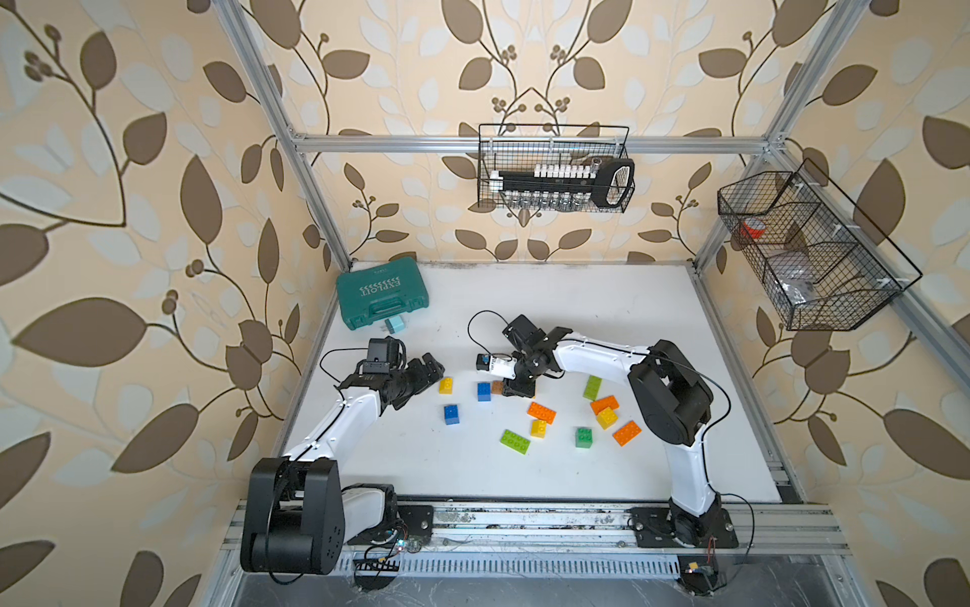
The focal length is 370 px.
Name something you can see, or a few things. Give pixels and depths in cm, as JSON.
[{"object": "orange lego brick long", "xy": [536, 409], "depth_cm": 90.3}, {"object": "orange lego brick", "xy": [601, 404], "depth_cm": 91.3}, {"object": "clear plastic bag", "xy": [793, 271], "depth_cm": 73.8}, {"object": "red tape roll", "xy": [752, 227], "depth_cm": 89.3}, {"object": "lime green lego brick small", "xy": [590, 391], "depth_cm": 93.6}, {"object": "black white socket set rail", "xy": [609, 182], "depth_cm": 85.0}]
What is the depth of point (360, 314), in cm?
104.2
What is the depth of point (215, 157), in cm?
71.6
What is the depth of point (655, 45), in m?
0.785
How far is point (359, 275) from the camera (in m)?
1.131
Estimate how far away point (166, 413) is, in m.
0.609
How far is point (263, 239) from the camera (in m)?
0.853
